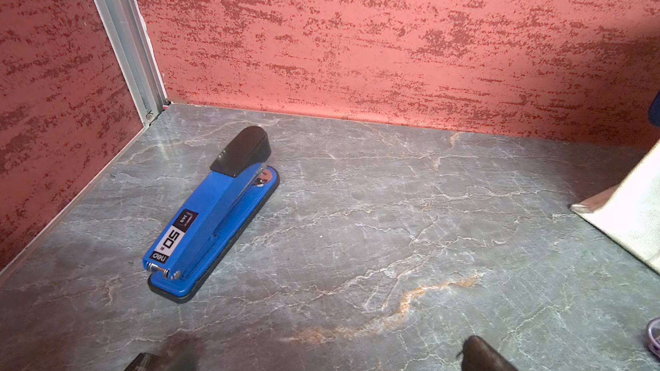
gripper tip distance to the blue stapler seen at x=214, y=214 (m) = 0.151
